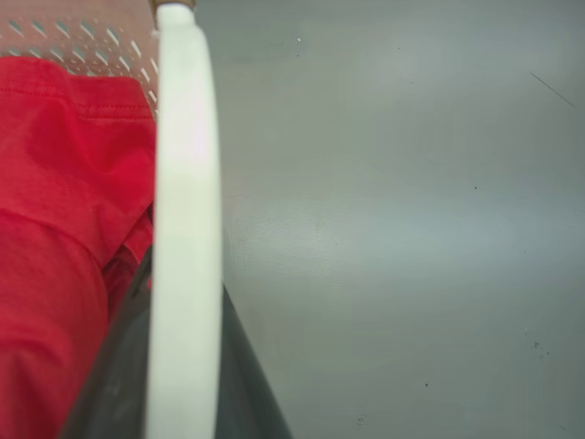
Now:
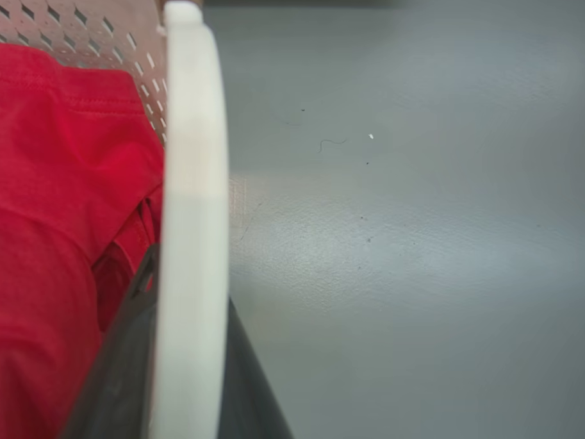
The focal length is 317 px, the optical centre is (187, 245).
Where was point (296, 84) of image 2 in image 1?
[269, 14]
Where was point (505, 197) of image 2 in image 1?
[405, 64]
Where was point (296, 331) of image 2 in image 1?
[282, 162]
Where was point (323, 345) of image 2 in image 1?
[300, 168]
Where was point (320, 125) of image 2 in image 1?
[286, 36]
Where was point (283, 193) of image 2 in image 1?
[267, 80]
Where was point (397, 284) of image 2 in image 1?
[343, 125]
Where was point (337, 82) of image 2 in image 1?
[294, 10]
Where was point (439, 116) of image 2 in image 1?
[359, 22]
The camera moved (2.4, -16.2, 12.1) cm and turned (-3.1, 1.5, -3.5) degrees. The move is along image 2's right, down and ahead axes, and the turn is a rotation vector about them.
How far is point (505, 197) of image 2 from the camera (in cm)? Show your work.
Same point in image 1: (405, 64)
Lens distortion: too large to triangulate
Depth ≈ 20.0 cm
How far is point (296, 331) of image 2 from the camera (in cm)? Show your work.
Same point in image 1: (282, 162)
Lens distortion: small
Corrected for the turn = (282, 162) rotated by (3.1, -1.5, 3.5) degrees = (280, 150)
Shift in y = 150 - 331 = -181 px
Pixels from centre = 150 - 245 = -95 px
Depth = (focal length × move down - pixels from centre × move ahead) / shift = (317 × (-16.2) - (-95) × 12.1) / (-181) = (-5135.4 - (-1149.5)) / (-181) = -3985.9 / (-181) = 22.0 cm
